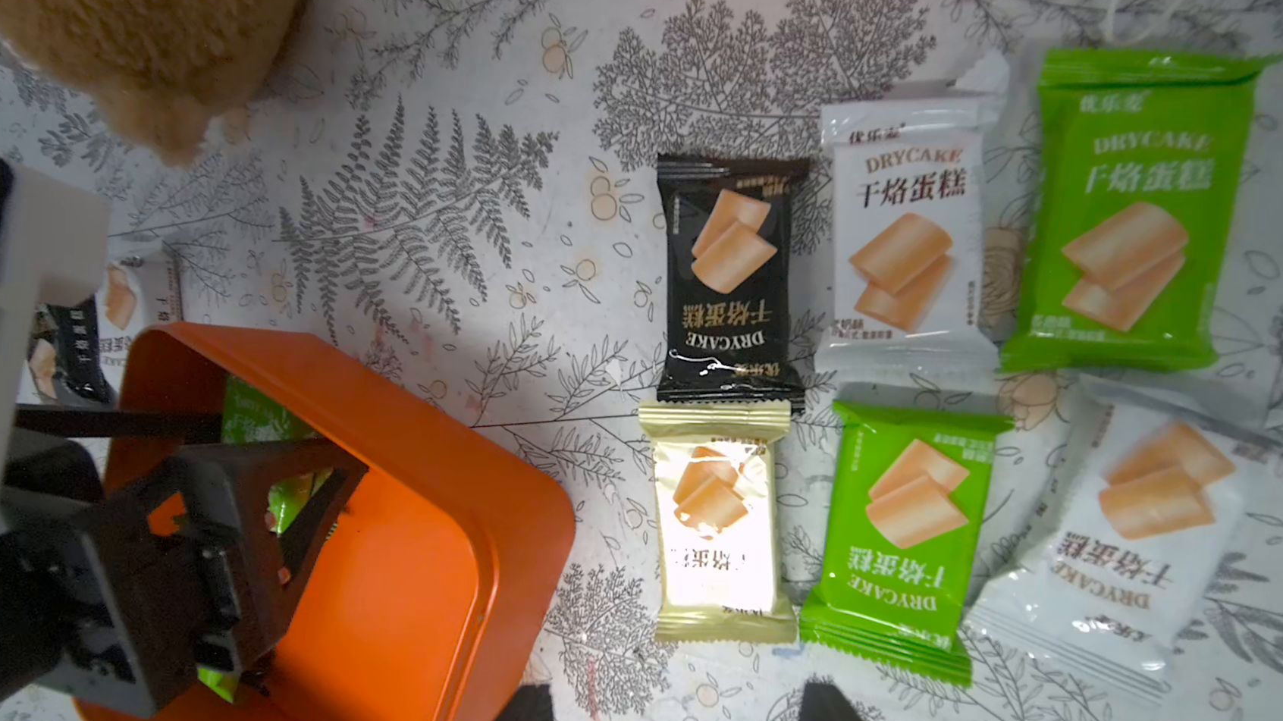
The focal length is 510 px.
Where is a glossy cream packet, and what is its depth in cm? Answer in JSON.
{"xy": [725, 600], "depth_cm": 18.5}
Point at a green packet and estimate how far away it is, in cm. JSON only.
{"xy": [1145, 116], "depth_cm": 13.9}
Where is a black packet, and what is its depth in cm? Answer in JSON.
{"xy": [725, 362], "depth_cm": 17.7}
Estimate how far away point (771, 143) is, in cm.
18.2
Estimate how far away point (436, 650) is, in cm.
24.1
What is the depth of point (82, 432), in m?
0.19
